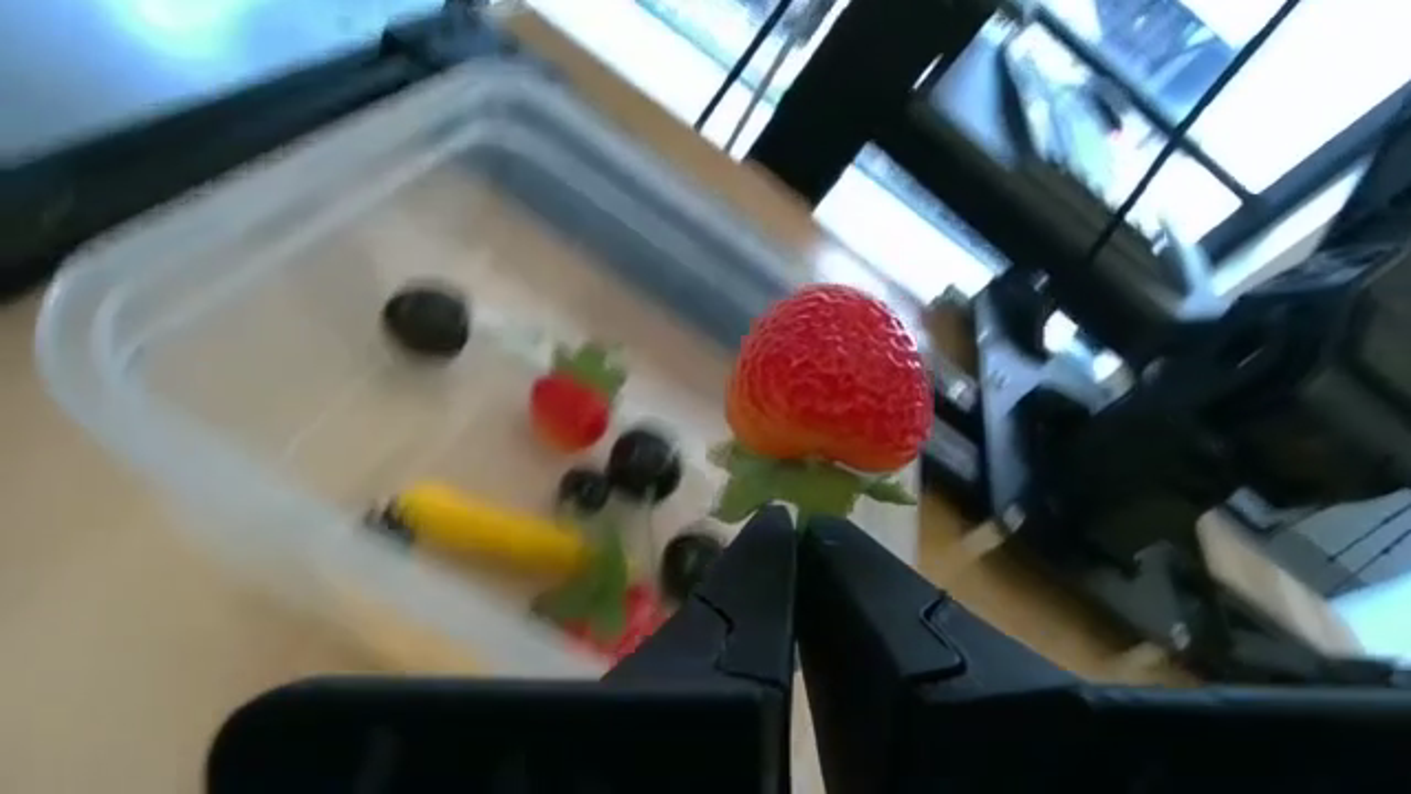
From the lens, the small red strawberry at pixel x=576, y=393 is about 0.230 metres away.
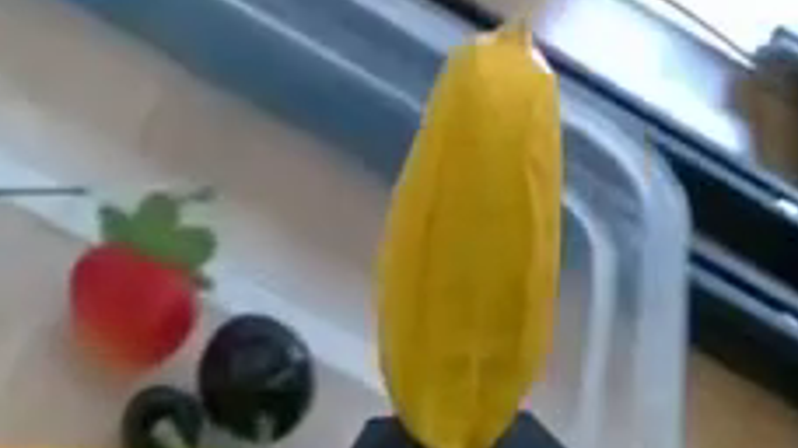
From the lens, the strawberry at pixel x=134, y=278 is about 0.233 metres away.
